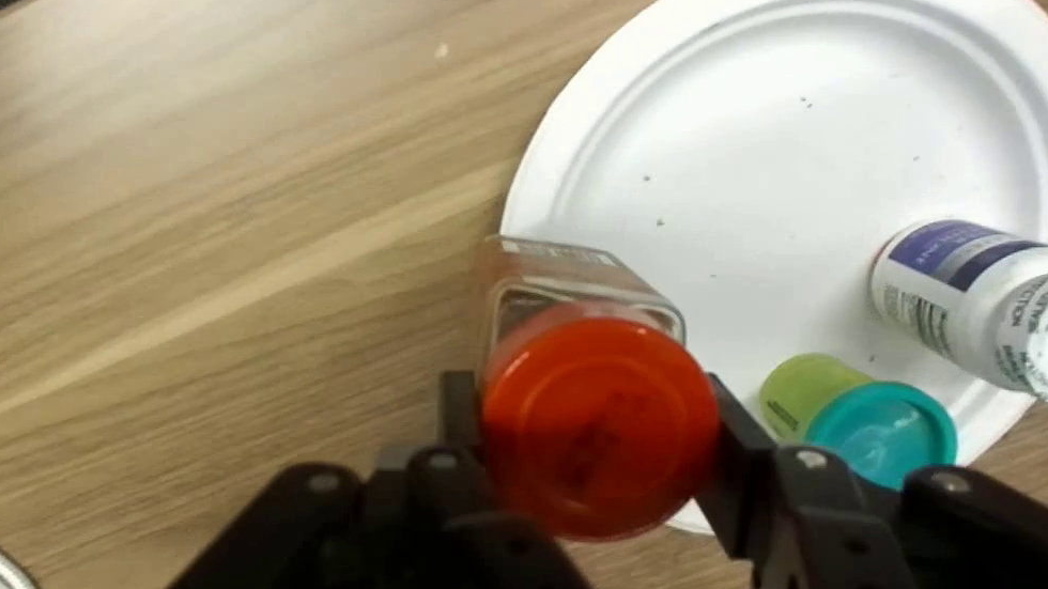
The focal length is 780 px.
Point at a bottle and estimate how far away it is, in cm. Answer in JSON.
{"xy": [995, 306], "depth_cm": 23.6}
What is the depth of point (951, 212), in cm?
29.4
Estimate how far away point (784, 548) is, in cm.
10.7
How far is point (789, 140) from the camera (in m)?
0.285
